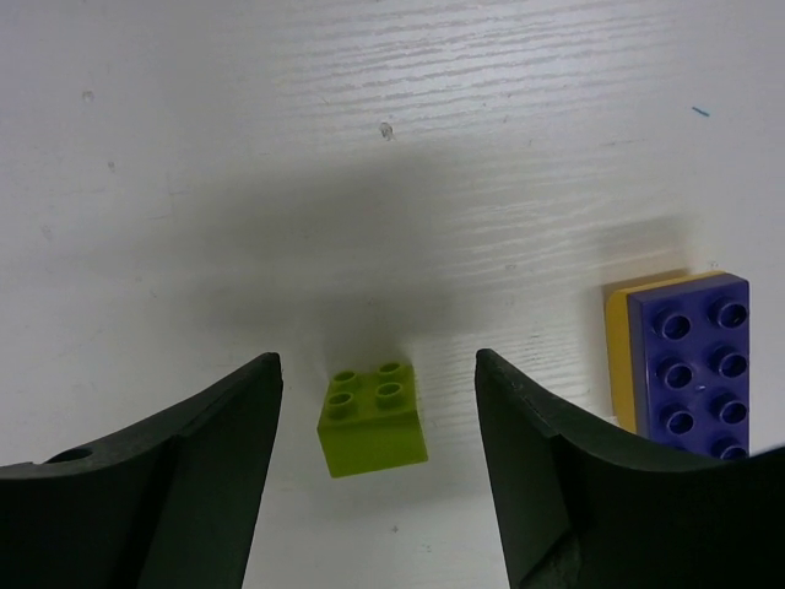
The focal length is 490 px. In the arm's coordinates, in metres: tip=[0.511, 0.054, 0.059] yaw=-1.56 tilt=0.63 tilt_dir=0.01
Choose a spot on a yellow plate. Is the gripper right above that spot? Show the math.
Yellow plate: pixel (618, 356)
Going straight down, the gripper lands at: (380, 337)
Error right in the image ≈ 0.081 m
Error up in the image ≈ -0.006 m
Image right, in the arm's axes = (cos(yaw), sin(yaw)) = (cos(-1.56), sin(-1.56)) = (0.011, -1.000)
Image up, in the arm's axes = (-sin(yaw), cos(yaw)) = (1.000, 0.011)
Move = error right × image right + error up × image up = 0.081 × (0.011, -1.000) + (-0.006) × (1.000, 0.011) = (-0.005, -0.081) m
Goal = tip + move = (0.511, 0.054) + (-0.005, -0.081) = (0.506, -0.027) m
Distance to move = √((-0.005)² + (-0.081)²) = 0.081 m
Lined up (within 0.02 m)? 0.081 ≥ 0.02, so no
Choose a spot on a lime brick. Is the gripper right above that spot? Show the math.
Lime brick: pixel (372, 417)
Going straight down, the gripper lands at: (380, 337)
Error right in the image ≈ -0.002 m
Error up in the image ≈ -0.016 m
Image right, in the arm's axes = (cos(yaw), sin(yaw)) = (cos(-1.56), sin(-1.56)) = (0.011, -1.000)
Image up, in the arm's axes = (-sin(yaw), cos(yaw)) = (1.000, 0.011)
Move = error right × image right + error up × image up = -0.002 × (0.011, -1.000) + (-0.016) × (1.000, 0.011) = (-0.016, 0.002) m
Goal = tip + move = (0.511, 0.054) + (-0.016, 0.002) = (0.495, 0.056) m
Distance to move = √((-0.016)² + 0.002²) = 0.016 m
Lined up (within 0.02 m)? 0.016 < 0.02, so yes
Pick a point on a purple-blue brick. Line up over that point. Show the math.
Purple-blue brick: pixel (689, 356)
Going straight down, the gripper lands at: (380, 337)
Error right in the image ≈ 0.093 m
Error up in the image ≈ 0.002 m
Image right, in the arm's axes = (cos(yaw), sin(yaw)) = (cos(-1.56), sin(-1.56)) = (0.011, -1.000)
Image up, in the arm's axes = (-sin(yaw), cos(yaw)) = (1.000, 0.011)
Move = error right × image right + error up × image up = 0.093 × (0.011, -1.000) + 0.002 × (1.000, 0.011) = (0.003, -0.093) m
Goal = tip + move = (0.511, 0.054) + (0.003, -0.093) = (0.514, -0.039) m
Distance to move = √(0.003² + (-0.093)²) = 0.093 m
Lined up before the move (within 0.02 m)? 0.093 ≥ 0.02, so no
